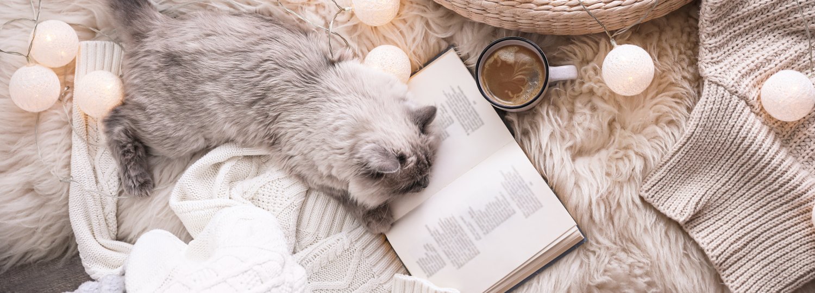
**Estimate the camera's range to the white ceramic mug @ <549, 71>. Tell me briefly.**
I'd say 63.6 cm.

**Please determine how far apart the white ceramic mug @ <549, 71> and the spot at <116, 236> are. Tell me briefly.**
Around 59.2 cm.

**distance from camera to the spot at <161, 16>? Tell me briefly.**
69.1 cm, roughly.

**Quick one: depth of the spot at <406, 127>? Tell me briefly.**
Close to 65.5 cm.

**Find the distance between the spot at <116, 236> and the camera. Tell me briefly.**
72.9 cm from the camera.

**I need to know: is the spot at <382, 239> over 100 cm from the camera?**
No

